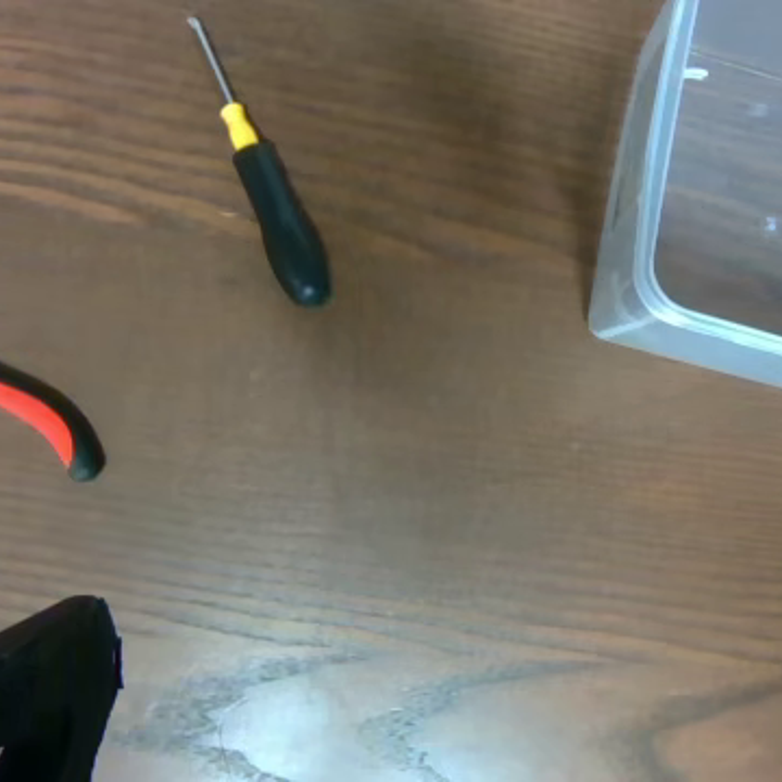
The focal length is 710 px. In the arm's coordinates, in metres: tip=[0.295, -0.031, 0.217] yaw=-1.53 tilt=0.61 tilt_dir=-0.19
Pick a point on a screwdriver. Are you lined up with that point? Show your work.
Screwdriver: at (296, 253)
Going straight down, the gripper lands at: (383, 536)
Error right in the picture ≈ -0.042 m
Error up in the picture ≈ 0.125 m
Picture right, in the arm's axes = (cos(yaw), sin(yaw)) = (cos(-1.53), sin(-1.53)) = (0.041, -0.999)
Picture up, in the arm's axes = (-sin(yaw), cos(yaw)) = (0.999, 0.041)
Move = error right × picture right + error up × picture up = -0.042 × (0.041, -0.999) + 0.125 × (0.999, 0.041) = (0.123, 0.047) m
New position = tip + move = (0.295, -0.031) + (0.123, 0.047) = (0.418, 0.016) m
Length of the move = √(0.123² + 0.047²) = 0.132 m
Lined up (within 0.02 m)? 0.132 ≥ 0.02, so no
